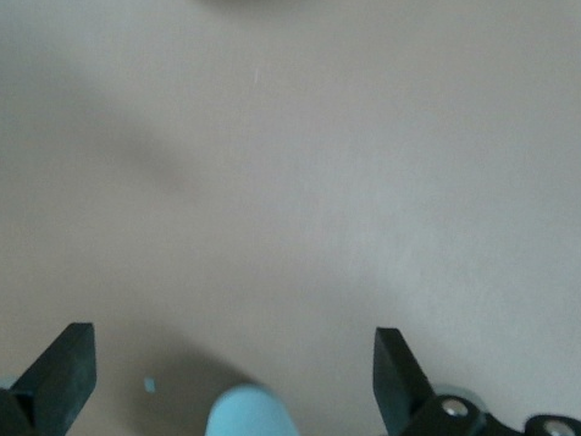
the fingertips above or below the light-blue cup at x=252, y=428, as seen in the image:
above
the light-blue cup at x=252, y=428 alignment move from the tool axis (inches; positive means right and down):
(+0.1, +4.1)
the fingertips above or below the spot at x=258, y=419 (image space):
above
